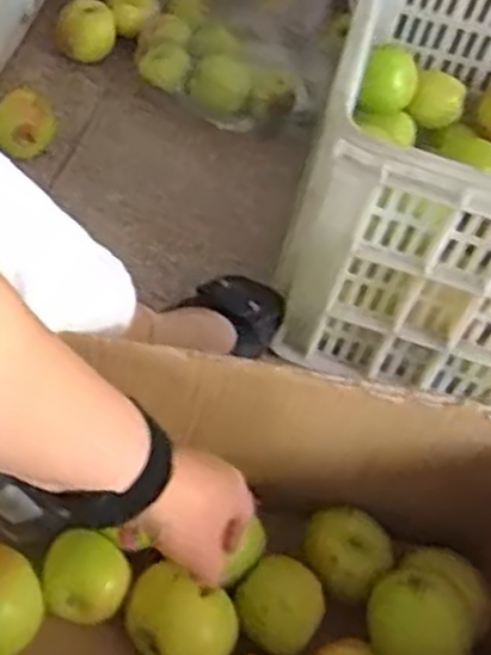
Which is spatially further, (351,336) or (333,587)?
(351,336)

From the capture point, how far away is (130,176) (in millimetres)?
943

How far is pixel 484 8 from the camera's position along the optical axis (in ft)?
2.902

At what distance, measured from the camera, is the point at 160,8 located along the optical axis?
1.031 m

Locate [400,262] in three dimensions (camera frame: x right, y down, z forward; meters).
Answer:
(0.119, -0.054, 0.690)

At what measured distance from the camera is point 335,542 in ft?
2.219

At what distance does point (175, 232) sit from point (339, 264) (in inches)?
9.59

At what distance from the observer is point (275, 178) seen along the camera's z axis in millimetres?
965

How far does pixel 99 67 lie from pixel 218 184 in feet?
0.742

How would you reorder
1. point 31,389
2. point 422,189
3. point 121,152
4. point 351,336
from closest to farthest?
point 31,389 < point 422,189 < point 351,336 < point 121,152

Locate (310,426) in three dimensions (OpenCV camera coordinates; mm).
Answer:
(41, 62, 608)

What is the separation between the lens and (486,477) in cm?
63.4

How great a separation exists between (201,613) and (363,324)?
0.887 feet

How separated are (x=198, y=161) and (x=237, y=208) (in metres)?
0.079

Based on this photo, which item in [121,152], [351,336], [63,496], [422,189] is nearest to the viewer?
[63,496]

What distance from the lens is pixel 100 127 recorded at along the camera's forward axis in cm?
98.2

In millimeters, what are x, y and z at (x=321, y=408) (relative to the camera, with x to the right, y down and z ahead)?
(47, 49, 588)

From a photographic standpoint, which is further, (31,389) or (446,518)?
(446,518)

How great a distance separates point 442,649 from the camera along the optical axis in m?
0.613

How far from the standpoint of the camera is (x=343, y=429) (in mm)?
609

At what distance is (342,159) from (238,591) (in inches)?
12.31

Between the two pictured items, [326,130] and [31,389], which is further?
[326,130]

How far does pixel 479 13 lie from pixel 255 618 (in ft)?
2.059
